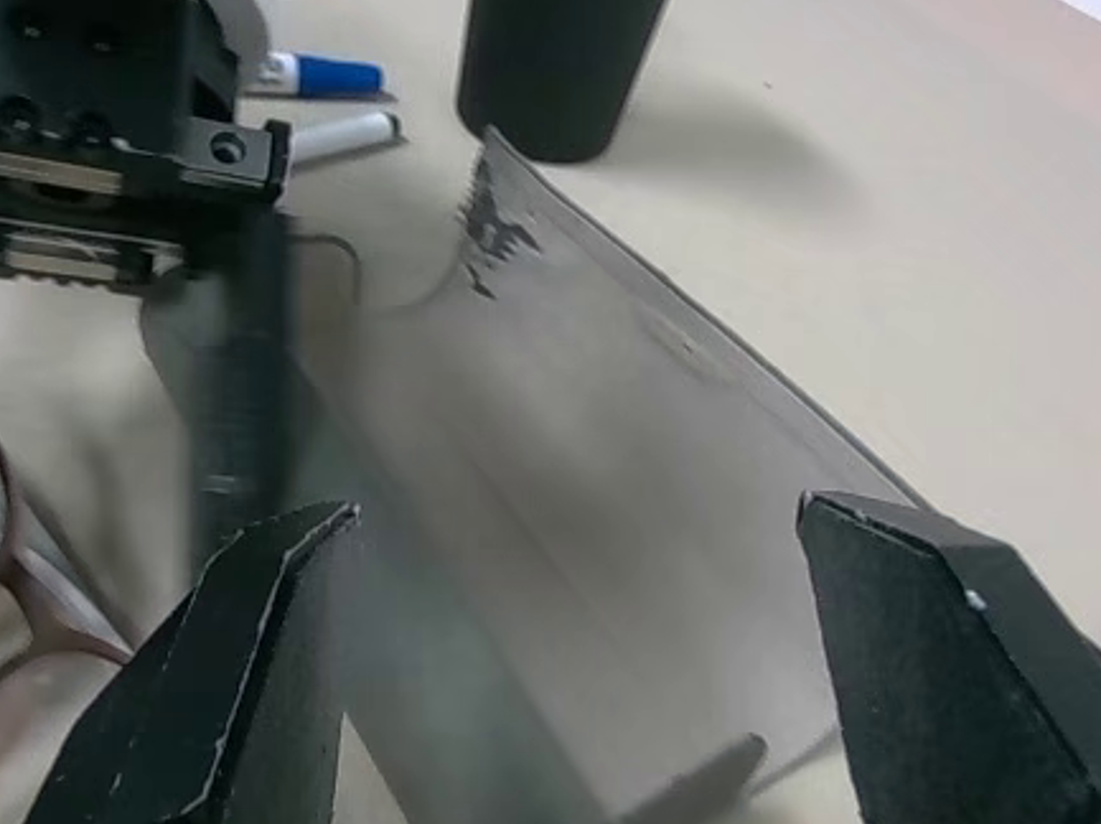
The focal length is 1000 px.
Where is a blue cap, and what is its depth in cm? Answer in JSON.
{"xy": [321, 77], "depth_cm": 33.5}
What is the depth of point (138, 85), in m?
0.142
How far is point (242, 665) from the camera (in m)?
0.071
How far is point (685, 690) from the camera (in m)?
0.190
